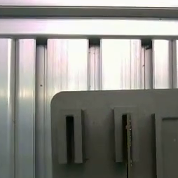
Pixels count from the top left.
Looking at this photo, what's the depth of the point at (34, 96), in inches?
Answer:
8 in.
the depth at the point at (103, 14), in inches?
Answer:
9 in.
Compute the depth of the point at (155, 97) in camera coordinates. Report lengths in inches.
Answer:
8 in.
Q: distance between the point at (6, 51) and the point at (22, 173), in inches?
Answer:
4 in.
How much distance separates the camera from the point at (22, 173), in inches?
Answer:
8 in.
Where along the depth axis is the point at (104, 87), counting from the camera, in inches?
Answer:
8 in.
